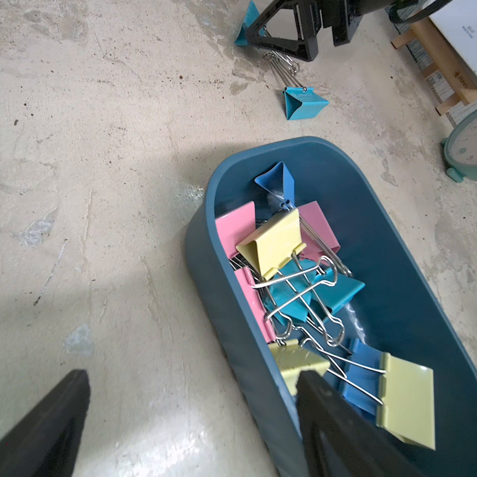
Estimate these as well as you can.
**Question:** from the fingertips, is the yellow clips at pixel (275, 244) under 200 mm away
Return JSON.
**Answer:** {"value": true}

